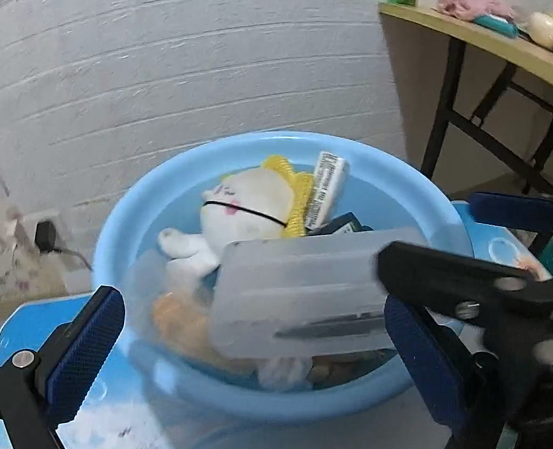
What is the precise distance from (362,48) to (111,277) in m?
0.69

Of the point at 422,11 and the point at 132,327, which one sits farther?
the point at 422,11

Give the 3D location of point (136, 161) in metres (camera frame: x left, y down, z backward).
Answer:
(0.296, -0.131, -0.639)

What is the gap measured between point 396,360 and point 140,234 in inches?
7.75

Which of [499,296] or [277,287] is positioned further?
[277,287]

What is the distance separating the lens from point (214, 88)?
0.60 meters

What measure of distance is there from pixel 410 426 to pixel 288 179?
215 mm

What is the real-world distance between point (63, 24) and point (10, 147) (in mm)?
283

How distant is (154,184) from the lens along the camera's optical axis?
0.25 meters

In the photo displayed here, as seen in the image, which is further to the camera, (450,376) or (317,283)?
(317,283)

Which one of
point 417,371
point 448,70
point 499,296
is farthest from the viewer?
point 448,70

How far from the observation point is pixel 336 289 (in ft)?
0.48

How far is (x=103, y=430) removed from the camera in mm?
184

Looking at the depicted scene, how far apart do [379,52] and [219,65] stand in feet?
1.23

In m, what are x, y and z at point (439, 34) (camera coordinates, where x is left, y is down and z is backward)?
(-0.437, -0.477, -0.667)

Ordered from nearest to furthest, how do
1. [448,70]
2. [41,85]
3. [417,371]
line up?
[417,371] → [41,85] → [448,70]

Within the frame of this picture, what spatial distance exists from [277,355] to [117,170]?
0.62 metres

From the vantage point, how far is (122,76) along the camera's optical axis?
0.51m

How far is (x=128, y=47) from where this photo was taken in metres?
0.48

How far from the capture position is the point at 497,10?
48.3 cm

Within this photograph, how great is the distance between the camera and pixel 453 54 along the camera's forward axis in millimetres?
594

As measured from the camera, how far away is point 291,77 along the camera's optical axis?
2.085 ft

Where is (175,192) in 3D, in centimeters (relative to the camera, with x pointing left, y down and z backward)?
(8.7, -2.7, -27.1)
